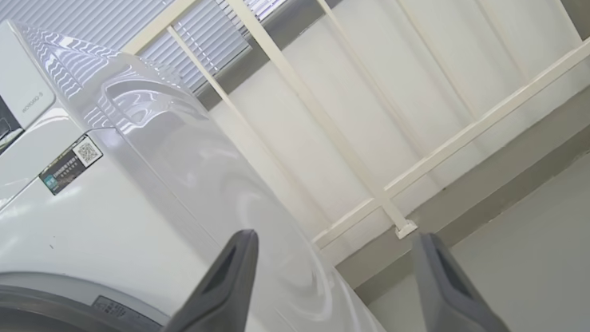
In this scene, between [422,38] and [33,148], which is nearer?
[33,148]

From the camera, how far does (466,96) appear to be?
1151 mm

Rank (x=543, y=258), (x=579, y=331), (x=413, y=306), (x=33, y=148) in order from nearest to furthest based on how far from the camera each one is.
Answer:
1. (x=33, y=148)
2. (x=579, y=331)
3. (x=543, y=258)
4. (x=413, y=306)

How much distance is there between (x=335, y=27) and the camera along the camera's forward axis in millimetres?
1155

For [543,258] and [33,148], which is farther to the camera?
[543,258]

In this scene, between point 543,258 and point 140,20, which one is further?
point 140,20

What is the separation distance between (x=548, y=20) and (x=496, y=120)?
0.34 meters

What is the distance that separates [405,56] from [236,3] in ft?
1.66

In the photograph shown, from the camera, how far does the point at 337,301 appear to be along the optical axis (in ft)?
2.20

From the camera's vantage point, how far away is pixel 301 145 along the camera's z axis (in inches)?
47.39

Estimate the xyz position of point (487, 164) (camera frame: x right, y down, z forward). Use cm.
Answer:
(62.0, -0.6, 123.7)

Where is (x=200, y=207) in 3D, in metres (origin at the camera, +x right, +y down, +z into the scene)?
(-0.106, 0.048, 0.450)

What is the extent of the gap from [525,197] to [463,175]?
221 millimetres

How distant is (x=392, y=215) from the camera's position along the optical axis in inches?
46.11

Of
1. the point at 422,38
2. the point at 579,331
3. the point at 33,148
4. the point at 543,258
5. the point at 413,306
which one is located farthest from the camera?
the point at 422,38

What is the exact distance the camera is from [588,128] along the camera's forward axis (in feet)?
3.35

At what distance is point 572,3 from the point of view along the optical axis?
1.09m

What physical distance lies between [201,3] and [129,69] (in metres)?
0.67

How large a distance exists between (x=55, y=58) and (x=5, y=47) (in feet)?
0.14

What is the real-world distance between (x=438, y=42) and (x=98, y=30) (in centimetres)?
100.8

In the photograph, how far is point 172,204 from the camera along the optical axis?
0.40 metres

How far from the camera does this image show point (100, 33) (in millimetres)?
1208

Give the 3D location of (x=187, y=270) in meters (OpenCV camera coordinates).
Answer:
(-0.100, 0.097, 0.371)
